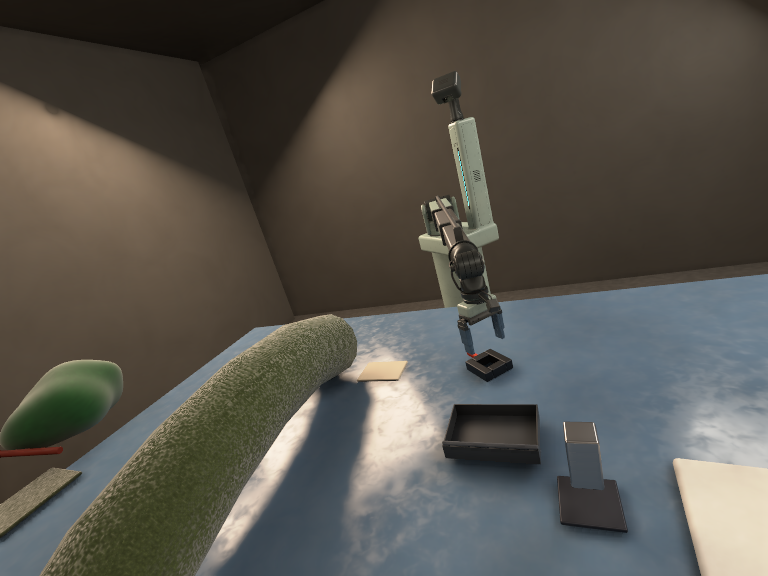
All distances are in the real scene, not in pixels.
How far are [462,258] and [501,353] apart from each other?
13.40 inches

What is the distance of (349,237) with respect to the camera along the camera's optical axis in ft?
11.649

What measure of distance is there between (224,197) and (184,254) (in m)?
0.722

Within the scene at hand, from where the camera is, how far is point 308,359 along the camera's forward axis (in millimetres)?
934

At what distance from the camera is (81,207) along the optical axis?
2.322 meters

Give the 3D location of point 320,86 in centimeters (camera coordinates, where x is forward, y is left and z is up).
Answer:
(309.8, 52.7, 167.2)

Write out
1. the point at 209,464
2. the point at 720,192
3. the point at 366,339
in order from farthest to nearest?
the point at 720,192, the point at 366,339, the point at 209,464

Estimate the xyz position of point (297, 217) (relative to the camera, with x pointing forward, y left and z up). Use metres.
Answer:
(3.661, 0.848, 0.691)

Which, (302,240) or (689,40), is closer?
(689,40)

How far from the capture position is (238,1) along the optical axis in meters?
2.514

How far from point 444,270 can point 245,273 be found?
2.202 meters

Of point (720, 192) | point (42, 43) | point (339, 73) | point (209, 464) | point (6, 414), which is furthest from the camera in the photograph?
point (339, 73)

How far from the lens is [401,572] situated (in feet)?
1.913

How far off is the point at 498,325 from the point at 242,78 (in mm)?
3397

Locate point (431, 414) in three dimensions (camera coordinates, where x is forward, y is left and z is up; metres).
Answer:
(0.913, -0.116, -0.309)

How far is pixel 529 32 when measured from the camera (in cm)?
249.4

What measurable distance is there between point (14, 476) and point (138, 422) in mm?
1298

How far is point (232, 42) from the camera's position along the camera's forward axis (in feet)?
10.209

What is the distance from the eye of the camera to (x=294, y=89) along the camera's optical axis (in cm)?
318.2

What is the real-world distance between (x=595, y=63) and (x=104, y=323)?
11.722 ft

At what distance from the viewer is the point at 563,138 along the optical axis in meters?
2.659

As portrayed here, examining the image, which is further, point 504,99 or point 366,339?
point 504,99

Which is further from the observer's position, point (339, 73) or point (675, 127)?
point (339, 73)
